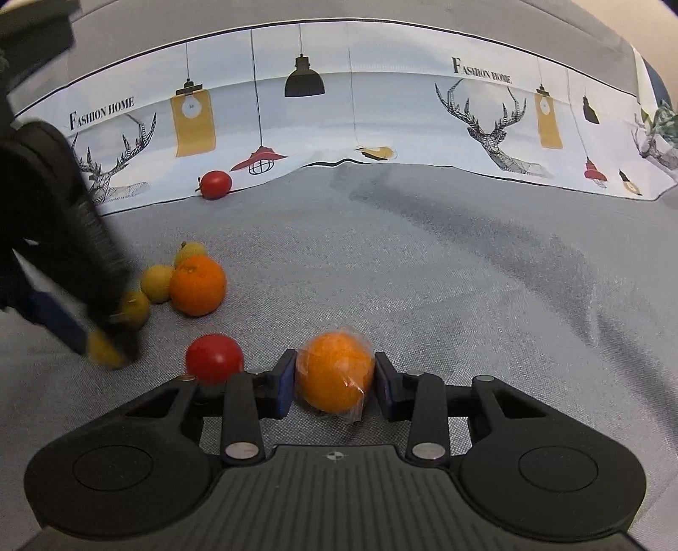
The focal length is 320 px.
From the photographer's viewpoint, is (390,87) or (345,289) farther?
(390,87)

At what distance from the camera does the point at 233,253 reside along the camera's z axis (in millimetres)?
228

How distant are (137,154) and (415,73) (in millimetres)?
432

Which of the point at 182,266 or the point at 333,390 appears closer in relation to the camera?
the point at 333,390

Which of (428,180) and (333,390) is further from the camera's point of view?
(428,180)

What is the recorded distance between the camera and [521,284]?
0.203m

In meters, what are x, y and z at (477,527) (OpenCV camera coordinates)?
(0.022, 0.038, 0.035)

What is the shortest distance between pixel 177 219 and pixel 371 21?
0.384 m

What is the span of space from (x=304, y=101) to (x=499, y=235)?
0.322 m

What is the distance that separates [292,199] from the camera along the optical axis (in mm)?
285

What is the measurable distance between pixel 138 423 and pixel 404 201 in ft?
0.873

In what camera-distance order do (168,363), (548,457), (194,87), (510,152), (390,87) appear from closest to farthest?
(548,457) → (168,363) → (194,87) → (390,87) → (510,152)

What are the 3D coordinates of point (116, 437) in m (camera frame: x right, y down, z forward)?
(-0.049, 0.034, 0.052)

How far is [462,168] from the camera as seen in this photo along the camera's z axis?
371 millimetres

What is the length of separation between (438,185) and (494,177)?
0.125m

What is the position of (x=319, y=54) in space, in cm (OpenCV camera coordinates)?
(-2.4, -32.1, 35.9)

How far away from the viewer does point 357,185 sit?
11.87 inches

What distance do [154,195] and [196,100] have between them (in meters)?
0.164

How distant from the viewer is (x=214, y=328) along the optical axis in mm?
175

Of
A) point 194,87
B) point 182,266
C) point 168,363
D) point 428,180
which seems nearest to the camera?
point 168,363

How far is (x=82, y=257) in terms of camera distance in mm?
87

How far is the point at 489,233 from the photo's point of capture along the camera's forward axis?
242 mm

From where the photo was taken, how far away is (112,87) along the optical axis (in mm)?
315
